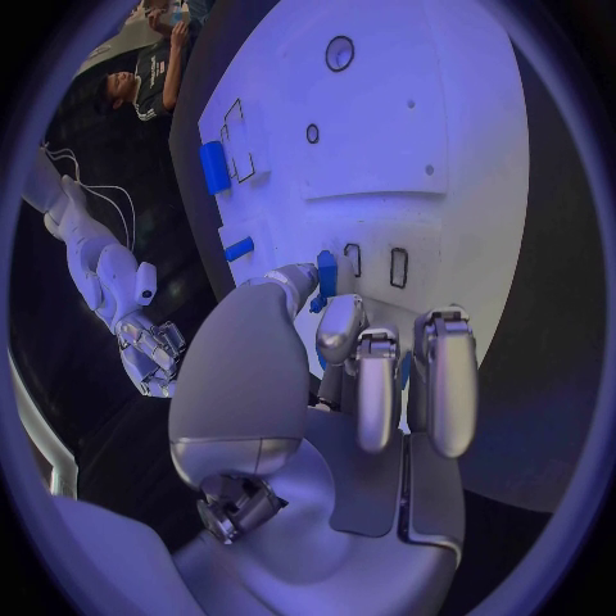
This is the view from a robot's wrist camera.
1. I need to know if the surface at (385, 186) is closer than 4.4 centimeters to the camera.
no
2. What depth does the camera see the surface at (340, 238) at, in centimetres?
13.5 centimeters
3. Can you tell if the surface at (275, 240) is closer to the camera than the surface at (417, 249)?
no
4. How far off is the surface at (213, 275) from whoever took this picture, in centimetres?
52.2 centimeters
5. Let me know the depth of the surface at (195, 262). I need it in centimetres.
105.1 centimeters
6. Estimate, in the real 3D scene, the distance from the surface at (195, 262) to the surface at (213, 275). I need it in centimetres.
74.0 centimeters
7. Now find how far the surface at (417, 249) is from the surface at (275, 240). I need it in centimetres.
16.1 centimeters
